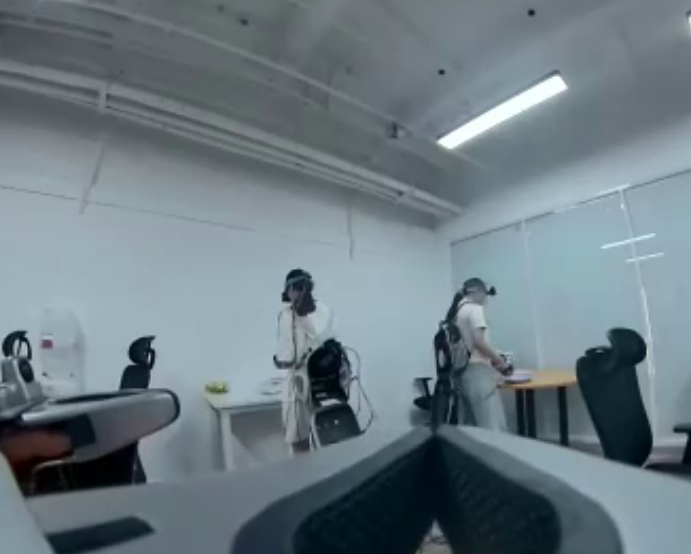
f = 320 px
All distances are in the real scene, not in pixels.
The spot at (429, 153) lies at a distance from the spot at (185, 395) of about 330 cm.
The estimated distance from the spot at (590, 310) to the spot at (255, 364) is 296 cm.
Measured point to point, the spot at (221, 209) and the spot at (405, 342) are 226 cm apart.
